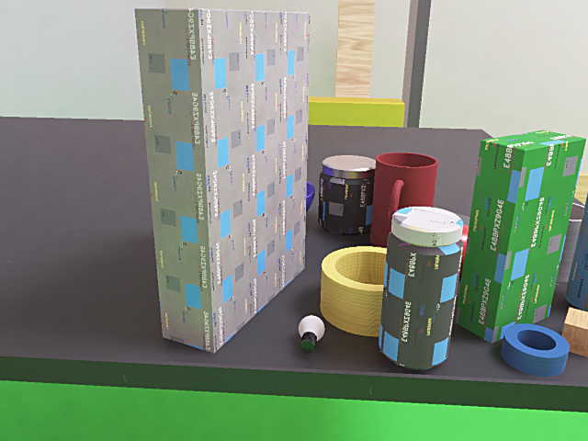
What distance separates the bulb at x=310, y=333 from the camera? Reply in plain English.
Its depth is about 47.3 centimetres.
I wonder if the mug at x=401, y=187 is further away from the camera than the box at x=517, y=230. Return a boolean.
true
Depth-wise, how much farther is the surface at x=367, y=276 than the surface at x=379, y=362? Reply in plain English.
Roughly 11.4 centimetres farther from the camera.
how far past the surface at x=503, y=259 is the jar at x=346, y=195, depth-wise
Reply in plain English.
Something like 24.2 centimetres.
